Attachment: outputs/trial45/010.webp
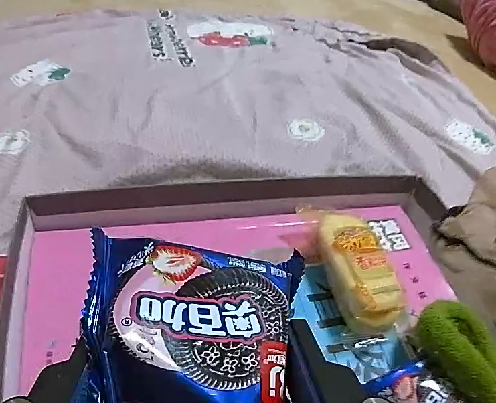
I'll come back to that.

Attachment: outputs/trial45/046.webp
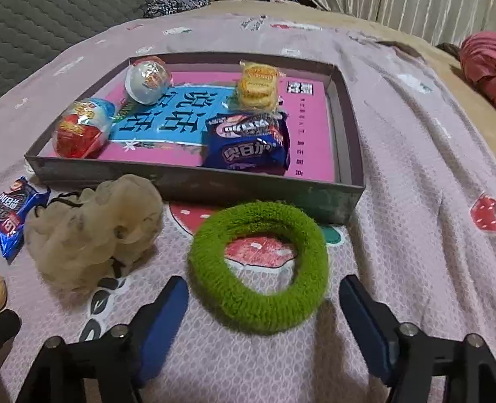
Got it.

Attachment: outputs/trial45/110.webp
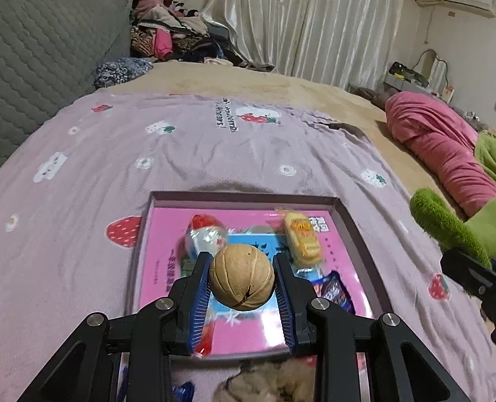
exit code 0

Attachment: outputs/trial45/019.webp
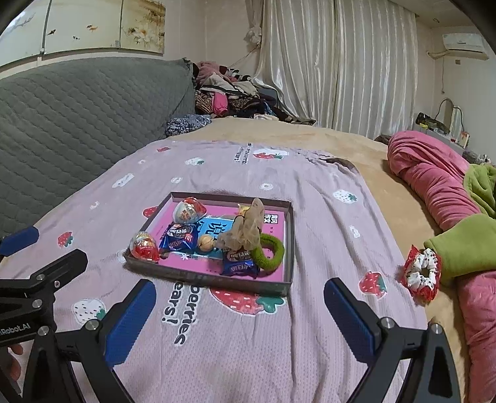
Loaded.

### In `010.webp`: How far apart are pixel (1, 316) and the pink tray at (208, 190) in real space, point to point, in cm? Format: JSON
{"estimate_cm": 16}

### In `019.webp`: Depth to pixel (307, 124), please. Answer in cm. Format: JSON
{"estimate_cm": 214}

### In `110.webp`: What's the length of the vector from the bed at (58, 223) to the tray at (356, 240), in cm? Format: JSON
{"estimate_cm": 45}

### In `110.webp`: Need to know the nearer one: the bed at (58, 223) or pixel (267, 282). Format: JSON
{"estimate": "pixel (267, 282)"}

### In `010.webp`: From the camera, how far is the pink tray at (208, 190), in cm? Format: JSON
{"estimate_cm": 28}

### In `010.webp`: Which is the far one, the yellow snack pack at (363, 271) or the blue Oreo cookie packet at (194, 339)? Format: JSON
{"estimate": "yellow snack pack"}

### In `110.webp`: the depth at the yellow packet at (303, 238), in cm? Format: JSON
{"estimate_cm": 30}

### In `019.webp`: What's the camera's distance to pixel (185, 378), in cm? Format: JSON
{"estimate_cm": 17}

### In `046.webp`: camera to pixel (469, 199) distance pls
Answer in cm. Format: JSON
{"estimate_cm": 17}

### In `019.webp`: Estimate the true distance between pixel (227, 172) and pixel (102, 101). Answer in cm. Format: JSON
{"estimate_cm": 73}

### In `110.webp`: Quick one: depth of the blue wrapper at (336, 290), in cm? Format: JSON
{"estimate_cm": 25}

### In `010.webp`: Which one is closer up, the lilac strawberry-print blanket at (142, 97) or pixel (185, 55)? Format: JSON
{"estimate": "lilac strawberry-print blanket at (142, 97)"}

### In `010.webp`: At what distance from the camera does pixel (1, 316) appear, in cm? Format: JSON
{"estimate_cm": 18}

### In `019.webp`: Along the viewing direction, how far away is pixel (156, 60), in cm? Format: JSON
{"estimate_cm": 120}

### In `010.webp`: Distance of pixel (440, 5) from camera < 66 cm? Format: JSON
{"estimate": false}

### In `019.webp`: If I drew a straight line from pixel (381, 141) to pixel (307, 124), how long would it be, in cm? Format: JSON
{"estimate_cm": 94}

